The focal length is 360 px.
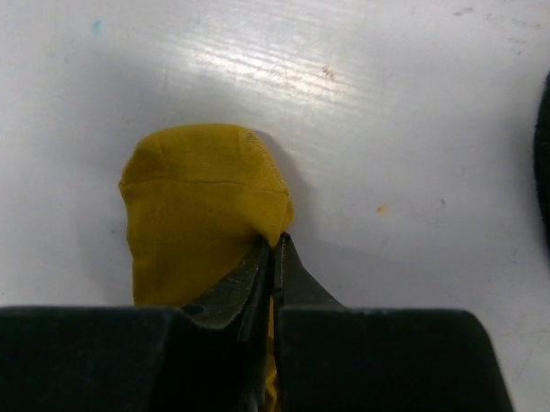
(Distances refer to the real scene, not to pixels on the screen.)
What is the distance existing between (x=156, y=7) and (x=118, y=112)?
47mm

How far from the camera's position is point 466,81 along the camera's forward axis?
11.8 cm

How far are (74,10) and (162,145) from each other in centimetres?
7.2

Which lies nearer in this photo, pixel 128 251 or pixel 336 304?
pixel 336 304

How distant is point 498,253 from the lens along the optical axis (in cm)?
12.6

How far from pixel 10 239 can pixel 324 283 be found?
6.62 inches

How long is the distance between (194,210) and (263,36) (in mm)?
75

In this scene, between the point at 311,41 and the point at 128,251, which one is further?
the point at 128,251

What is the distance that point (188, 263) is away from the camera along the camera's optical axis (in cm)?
15.9

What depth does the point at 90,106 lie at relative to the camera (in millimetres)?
162

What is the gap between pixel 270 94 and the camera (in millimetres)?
138

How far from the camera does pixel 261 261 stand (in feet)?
0.370

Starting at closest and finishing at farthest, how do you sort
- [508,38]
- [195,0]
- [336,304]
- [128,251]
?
[336,304] < [508,38] < [195,0] < [128,251]

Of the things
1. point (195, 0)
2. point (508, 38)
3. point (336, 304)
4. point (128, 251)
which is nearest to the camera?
point (336, 304)

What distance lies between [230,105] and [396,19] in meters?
0.069

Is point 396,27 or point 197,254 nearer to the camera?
point 396,27

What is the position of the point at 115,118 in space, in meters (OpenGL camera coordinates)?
(-0.071, 0.039, -0.160)

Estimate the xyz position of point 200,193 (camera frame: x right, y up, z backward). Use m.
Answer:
(-0.031, 0.005, -0.150)

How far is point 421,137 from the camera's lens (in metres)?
0.126

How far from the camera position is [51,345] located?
3.3 cm

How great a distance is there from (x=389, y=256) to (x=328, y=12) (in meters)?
0.094

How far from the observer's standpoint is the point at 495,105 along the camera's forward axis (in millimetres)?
117

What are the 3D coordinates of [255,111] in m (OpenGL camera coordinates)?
(-0.008, 0.037, -0.141)
